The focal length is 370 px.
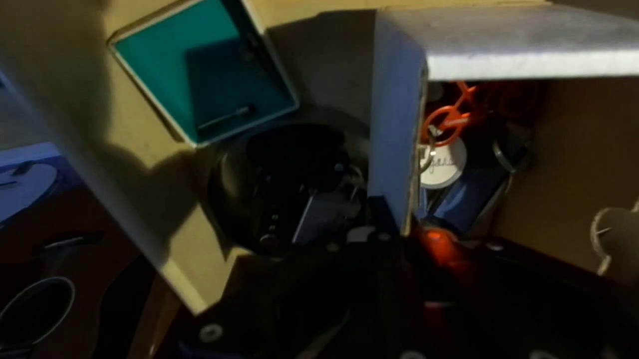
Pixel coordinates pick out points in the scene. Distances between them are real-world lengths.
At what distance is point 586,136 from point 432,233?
0.099 m

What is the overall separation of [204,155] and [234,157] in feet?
0.071

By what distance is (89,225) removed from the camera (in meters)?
0.604

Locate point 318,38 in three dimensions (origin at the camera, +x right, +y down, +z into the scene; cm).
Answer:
(-0.2, -7.8, 19.9)

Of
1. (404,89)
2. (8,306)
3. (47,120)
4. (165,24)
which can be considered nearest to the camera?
(404,89)

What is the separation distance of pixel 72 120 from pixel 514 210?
23.2 cm

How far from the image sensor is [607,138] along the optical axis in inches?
6.21

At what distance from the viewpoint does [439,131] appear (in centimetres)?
19.3

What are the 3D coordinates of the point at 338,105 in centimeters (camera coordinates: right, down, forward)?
(1.0, -4.7, 22.6)

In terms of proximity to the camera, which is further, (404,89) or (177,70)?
(177,70)

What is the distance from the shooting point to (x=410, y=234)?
0.138 m

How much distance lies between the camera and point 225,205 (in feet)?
0.851

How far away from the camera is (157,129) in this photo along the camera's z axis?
215 mm

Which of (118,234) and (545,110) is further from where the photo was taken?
(118,234)

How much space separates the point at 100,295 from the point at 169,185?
416 millimetres

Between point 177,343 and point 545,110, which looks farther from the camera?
point 545,110

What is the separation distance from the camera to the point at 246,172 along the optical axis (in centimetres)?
24.7

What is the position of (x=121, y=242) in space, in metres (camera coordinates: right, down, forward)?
(-0.316, 0.096, 0.577)

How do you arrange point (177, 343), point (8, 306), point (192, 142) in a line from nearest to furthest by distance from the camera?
point (177, 343) < point (192, 142) < point (8, 306)

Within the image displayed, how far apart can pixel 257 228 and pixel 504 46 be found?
20.2 cm

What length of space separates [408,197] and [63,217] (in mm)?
683

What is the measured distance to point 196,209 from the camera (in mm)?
247

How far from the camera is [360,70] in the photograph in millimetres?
212
